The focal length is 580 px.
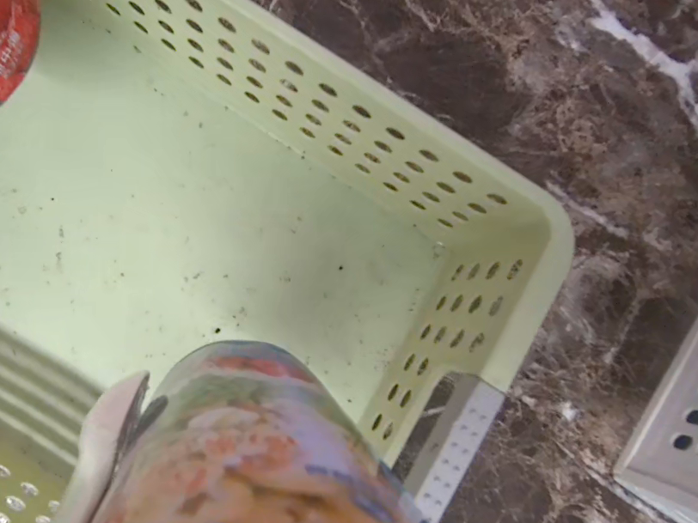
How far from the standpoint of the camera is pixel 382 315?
0.292 m

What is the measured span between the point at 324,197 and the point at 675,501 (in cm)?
19.3

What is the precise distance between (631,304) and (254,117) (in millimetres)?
206

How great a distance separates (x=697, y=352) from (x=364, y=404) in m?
0.161

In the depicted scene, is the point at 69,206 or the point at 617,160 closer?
the point at 69,206

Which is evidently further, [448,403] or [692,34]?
[692,34]

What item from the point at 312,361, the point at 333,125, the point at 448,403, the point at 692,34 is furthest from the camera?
the point at 692,34

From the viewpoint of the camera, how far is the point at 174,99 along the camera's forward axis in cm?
27.8

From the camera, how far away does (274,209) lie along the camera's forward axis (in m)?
0.284

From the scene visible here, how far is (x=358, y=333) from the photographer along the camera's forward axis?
0.289m

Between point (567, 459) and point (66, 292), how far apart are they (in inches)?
10.13

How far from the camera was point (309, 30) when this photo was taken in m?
0.297

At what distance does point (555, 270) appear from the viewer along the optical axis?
0.733ft

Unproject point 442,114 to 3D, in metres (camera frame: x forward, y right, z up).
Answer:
(0.308, 0.042, 0.068)

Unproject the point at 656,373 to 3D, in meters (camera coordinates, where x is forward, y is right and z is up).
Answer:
(0.322, 0.146, -0.053)

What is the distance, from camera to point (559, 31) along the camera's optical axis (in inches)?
12.77

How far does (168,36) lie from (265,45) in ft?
0.190

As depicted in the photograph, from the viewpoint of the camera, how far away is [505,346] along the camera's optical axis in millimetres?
218

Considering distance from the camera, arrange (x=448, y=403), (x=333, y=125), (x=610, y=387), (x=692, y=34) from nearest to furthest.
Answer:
(x=448, y=403) < (x=333, y=125) < (x=610, y=387) < (x=692, y=34)

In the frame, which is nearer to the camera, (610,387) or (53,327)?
(53,327)

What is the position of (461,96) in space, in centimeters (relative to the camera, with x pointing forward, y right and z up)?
(31.1, 5.2, 7.6)

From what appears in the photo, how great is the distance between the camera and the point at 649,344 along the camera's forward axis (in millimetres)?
323

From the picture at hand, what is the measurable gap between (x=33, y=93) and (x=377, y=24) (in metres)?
0.175
